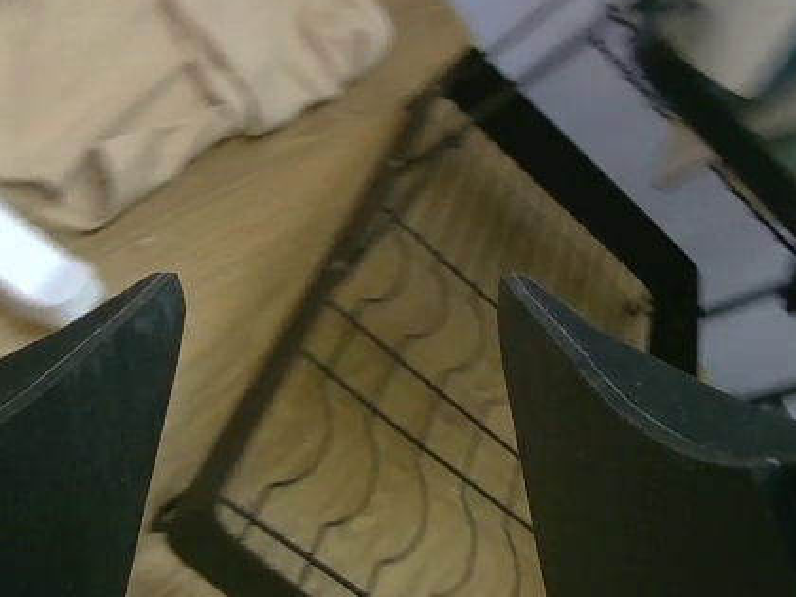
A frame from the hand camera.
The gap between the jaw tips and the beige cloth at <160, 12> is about 344 millimeters.
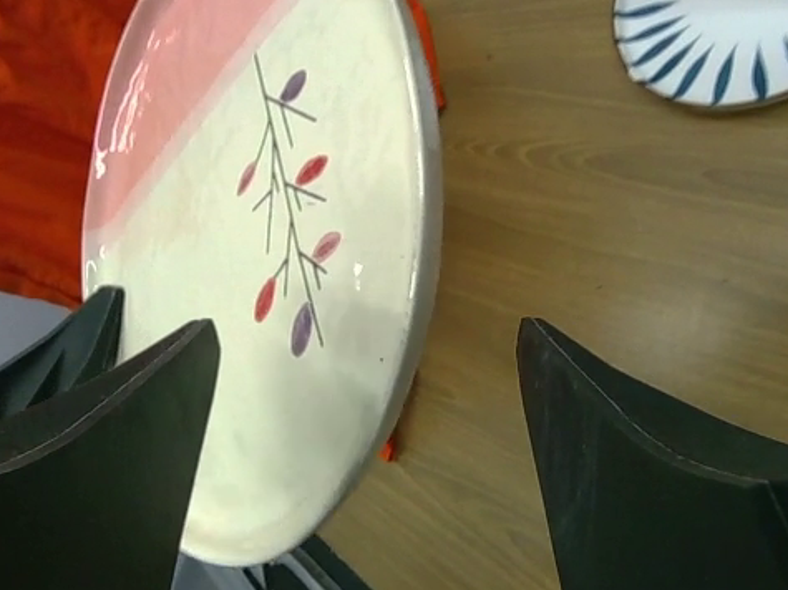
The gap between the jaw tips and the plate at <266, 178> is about 65 millimeters.
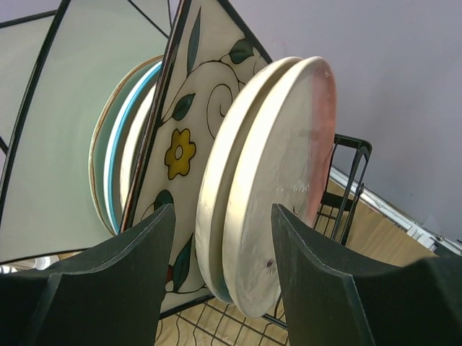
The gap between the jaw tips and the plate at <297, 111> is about 91 millimeters.
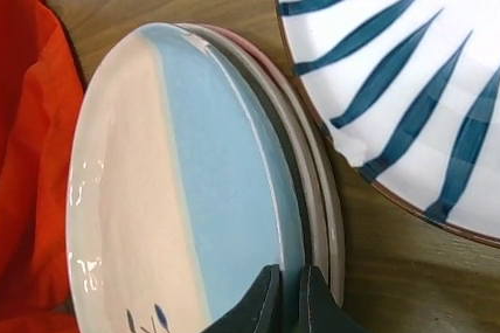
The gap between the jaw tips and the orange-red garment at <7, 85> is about 316 millimeters.
